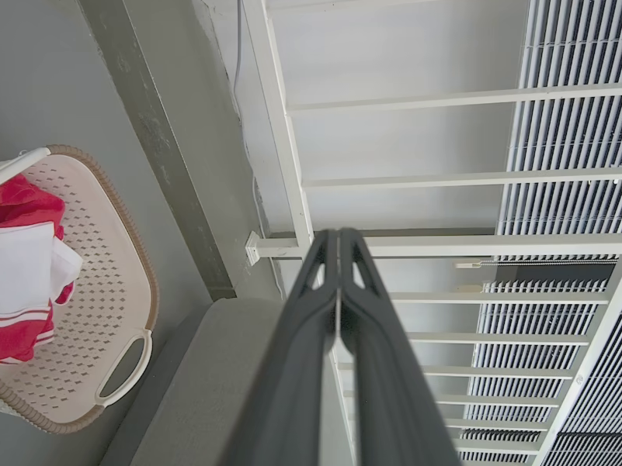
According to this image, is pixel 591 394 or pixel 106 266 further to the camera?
pixel 591 394

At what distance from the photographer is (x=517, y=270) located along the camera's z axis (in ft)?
3.46

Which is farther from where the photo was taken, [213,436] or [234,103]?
[234,103]

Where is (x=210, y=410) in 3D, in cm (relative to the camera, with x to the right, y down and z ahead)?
(-15.6, 27.7, 59.8)

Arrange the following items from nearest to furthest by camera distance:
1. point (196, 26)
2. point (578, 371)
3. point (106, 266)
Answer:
point (106, 266) → point (196, 26) → point (578, 371)

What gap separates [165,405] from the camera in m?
0.61

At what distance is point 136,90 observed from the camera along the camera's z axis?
67.1cm

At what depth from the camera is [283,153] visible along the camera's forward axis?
2.820 feet

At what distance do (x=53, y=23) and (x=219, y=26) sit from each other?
0.44 m

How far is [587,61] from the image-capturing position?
0.71 metres

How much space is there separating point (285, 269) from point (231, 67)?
703 millimetres

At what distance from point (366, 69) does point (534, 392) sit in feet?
3.94

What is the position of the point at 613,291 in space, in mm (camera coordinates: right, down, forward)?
(787, 155, 943)

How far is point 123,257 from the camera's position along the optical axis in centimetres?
53.2

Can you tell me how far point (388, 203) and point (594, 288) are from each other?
624 millimetres

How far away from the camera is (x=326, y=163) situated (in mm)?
1159

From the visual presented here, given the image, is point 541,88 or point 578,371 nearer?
point 541,88

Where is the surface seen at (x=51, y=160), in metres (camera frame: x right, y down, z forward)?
(-0.284, -0.080, 0.412)

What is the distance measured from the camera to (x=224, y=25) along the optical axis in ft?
2.96

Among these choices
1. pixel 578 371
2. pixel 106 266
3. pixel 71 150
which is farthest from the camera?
pixel 578 371

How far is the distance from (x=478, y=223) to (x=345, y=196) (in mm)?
427

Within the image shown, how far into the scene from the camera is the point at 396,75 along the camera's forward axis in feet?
3.16

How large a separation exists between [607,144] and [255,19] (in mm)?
785
